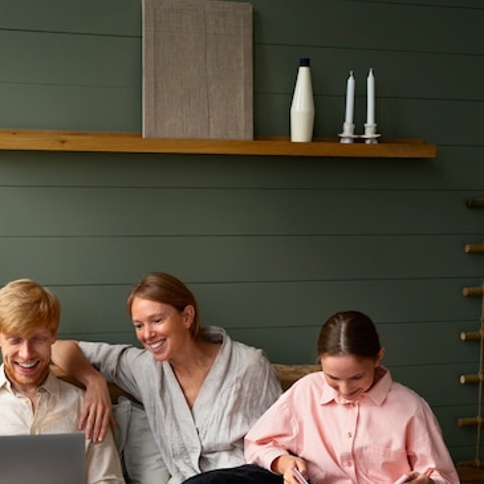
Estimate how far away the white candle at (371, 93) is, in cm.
329.9
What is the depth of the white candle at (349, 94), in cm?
328.3
